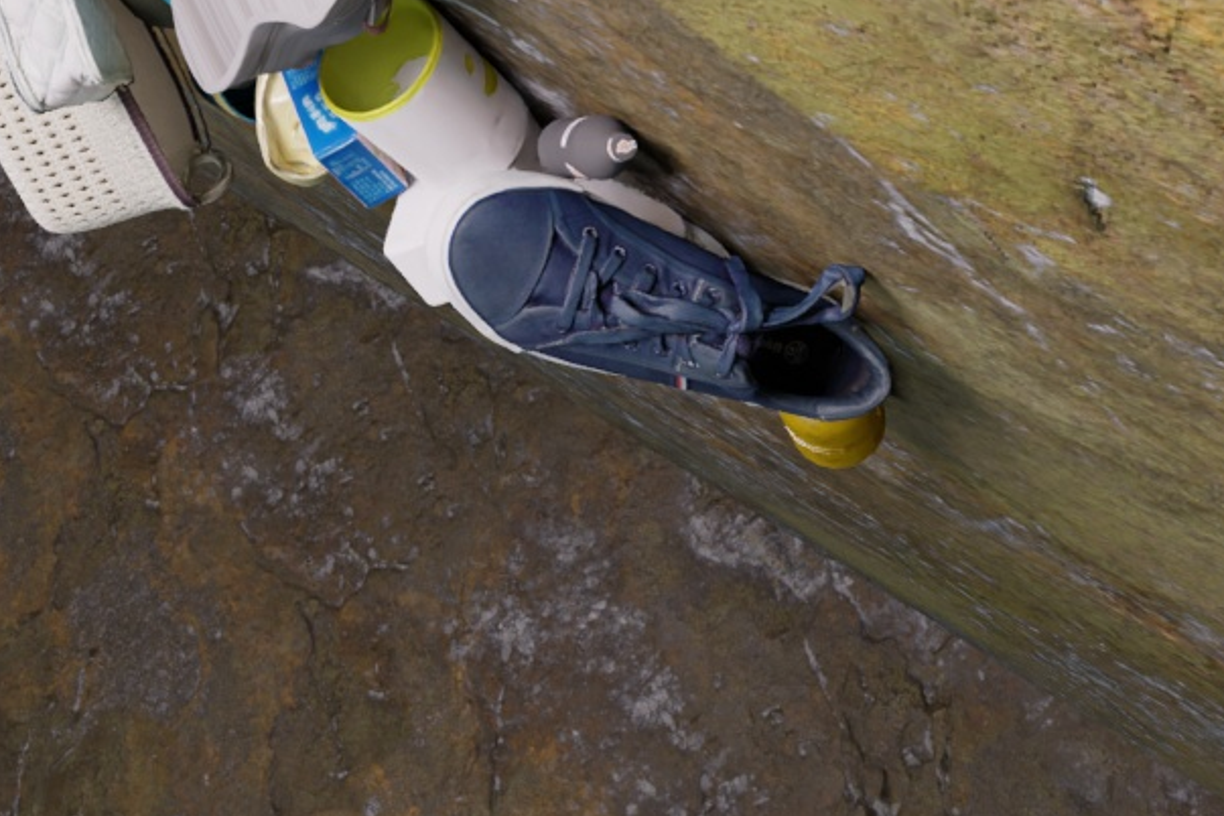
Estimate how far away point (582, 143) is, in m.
1.041
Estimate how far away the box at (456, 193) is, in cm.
114.6
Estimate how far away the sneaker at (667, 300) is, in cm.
105.3
